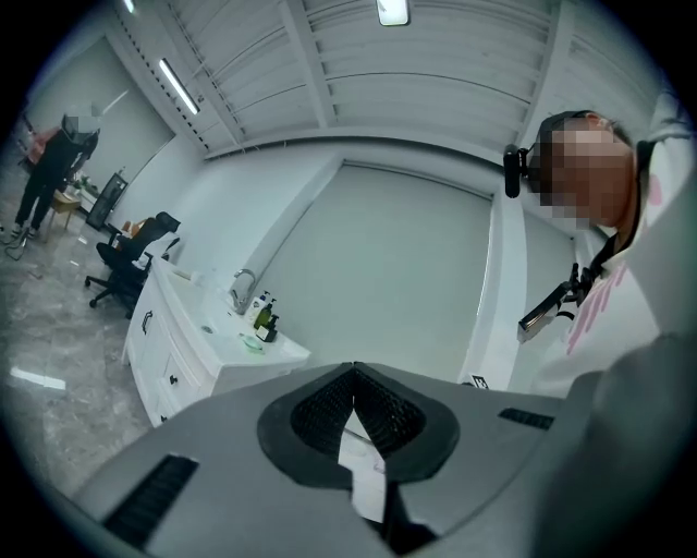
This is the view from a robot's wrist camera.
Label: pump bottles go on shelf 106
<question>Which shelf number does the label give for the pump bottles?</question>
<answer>The label says the pump bottles go on shelf 106.</answer>
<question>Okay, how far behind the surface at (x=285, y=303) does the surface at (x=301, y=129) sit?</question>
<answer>Seen from the camera, the surface at (x=301, y=129) lies further off than the surface at (x=285, y=303) by about 1.2 feet.</answer>
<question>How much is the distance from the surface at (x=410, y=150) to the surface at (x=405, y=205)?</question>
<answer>A string stretched from the surface at (x=410, y=150) to the surface at (x=405, y=205) would measure 2.0 feet.</answer>
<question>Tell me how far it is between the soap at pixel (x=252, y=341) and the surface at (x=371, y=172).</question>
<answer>The distance of the soap at pixel (x=252, y=341) from the surface at (x=371, y=172) is about 5.6 feet.</answer>
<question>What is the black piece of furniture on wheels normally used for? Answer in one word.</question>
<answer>Sitting</answer>
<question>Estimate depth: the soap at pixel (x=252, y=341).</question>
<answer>The soap at pixel (x=252, y=341) is at a depth of 1.9 feet.</answer>
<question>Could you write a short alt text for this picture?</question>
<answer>A fisheye view from a gripper shows a bright room with a white sink cabinet, an office chair and two people.</answer>
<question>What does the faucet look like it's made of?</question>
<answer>Shiny metal</answer>
